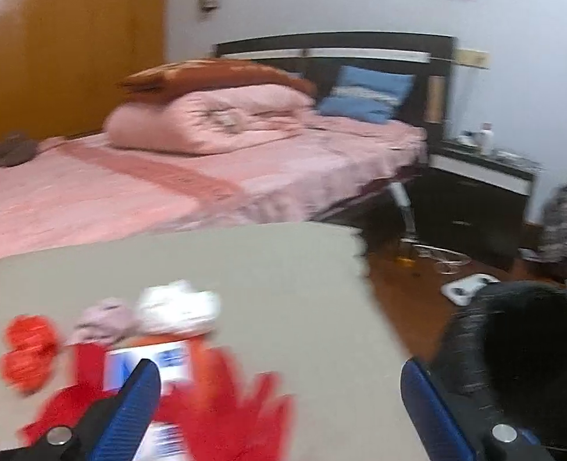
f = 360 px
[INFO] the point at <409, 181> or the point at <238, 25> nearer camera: The point at <409, 181>
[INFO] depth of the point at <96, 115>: 2.9 meters
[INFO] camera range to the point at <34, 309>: 0.3 meters
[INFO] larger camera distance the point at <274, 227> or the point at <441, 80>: The point at <441, 80>
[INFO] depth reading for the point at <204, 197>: 0.9 meters
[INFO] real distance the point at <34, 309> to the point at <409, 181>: 1.6 meters
